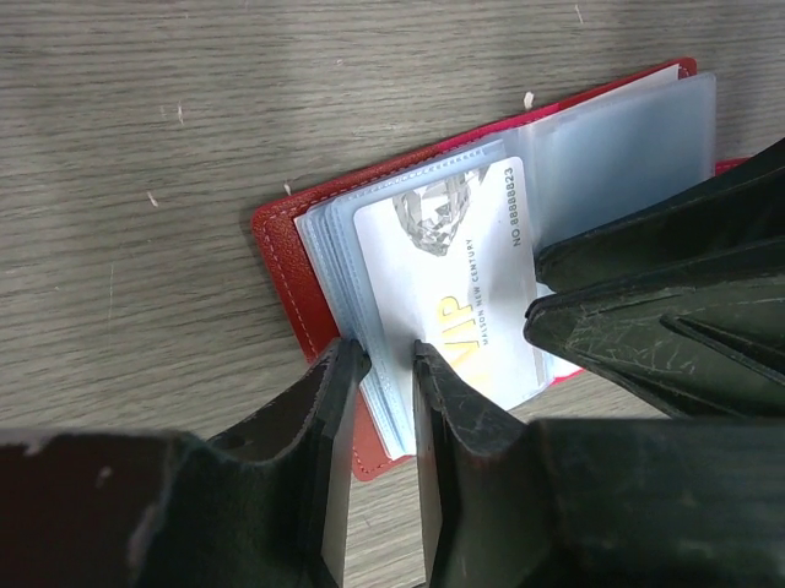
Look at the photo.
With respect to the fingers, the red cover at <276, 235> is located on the left.
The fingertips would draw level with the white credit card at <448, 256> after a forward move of 0.020 meters.
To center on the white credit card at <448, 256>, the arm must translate right.
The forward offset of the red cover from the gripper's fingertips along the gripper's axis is 0.017 meters.
